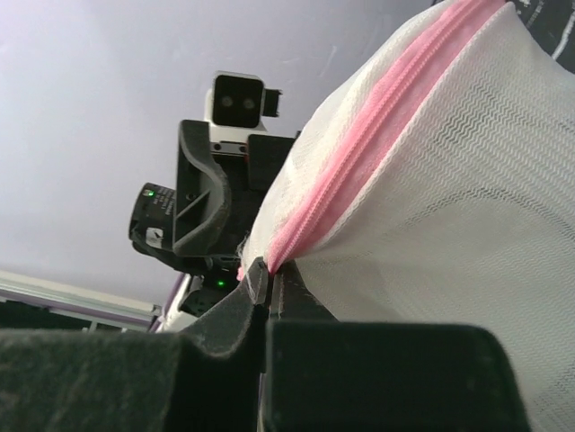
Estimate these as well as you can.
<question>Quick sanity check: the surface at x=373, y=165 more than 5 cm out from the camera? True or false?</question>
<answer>true</answer>
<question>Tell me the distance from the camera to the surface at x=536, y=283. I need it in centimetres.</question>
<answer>12.7</answer>
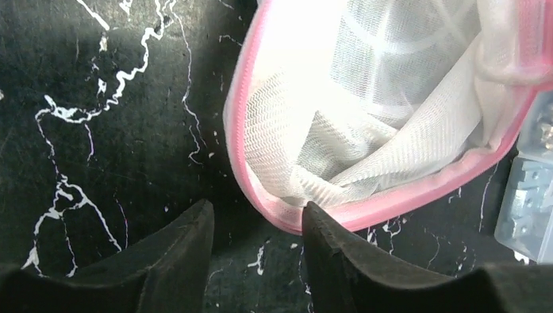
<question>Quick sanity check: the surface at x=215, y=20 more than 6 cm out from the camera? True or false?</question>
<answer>true</answer>
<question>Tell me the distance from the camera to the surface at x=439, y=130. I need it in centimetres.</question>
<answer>16.3</answer>
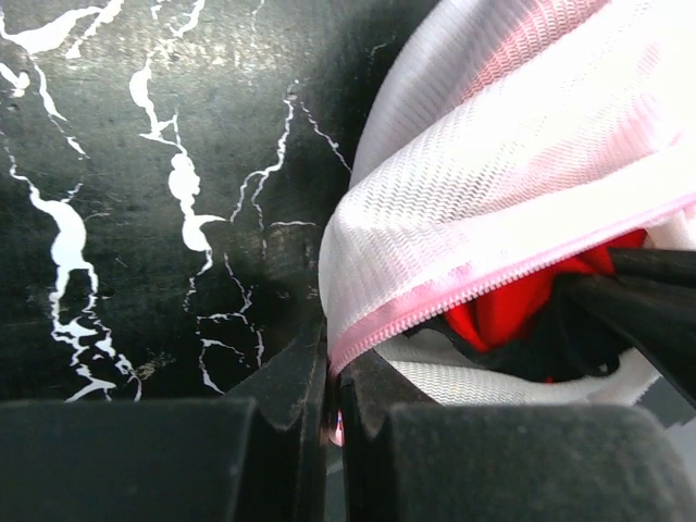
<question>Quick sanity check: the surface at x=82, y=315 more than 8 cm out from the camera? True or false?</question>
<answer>true</answer>
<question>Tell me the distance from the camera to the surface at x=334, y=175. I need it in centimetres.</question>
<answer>16.1</answer>
